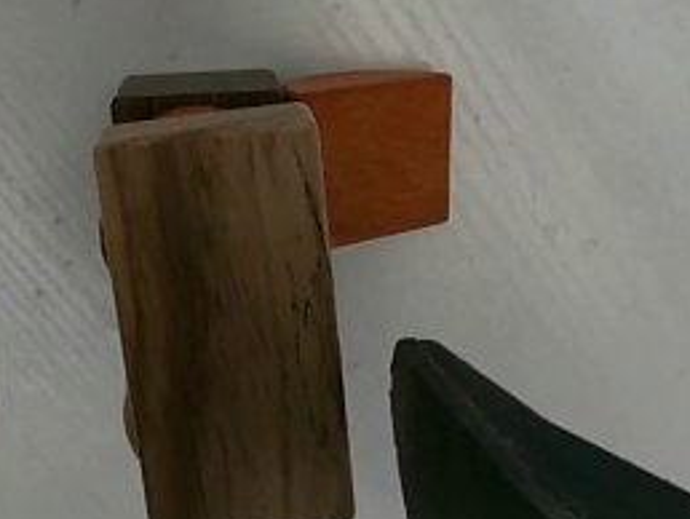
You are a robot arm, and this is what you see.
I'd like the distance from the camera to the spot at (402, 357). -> 14.3cm
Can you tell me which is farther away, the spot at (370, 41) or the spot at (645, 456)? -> the spot at (645, 456)
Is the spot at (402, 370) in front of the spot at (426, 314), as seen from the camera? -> yes
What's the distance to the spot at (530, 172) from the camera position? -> 21.5cm
